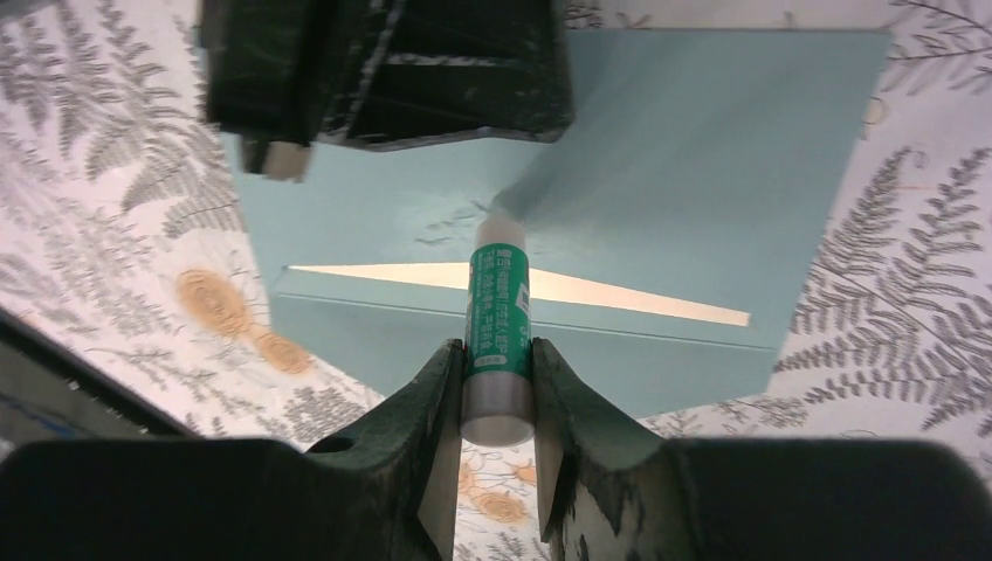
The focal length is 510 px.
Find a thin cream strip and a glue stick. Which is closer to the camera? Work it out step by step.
Thin cream strip: pixel (556, 286), depth ~ 20.0 cm
Glue stick: pixel (497, 396), depth ~ 12.5 cm
Depths: 12.5 < 20.0
Closer: glue stick
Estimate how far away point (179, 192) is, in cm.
21.6
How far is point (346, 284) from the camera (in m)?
0.224
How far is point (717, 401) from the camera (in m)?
0.214
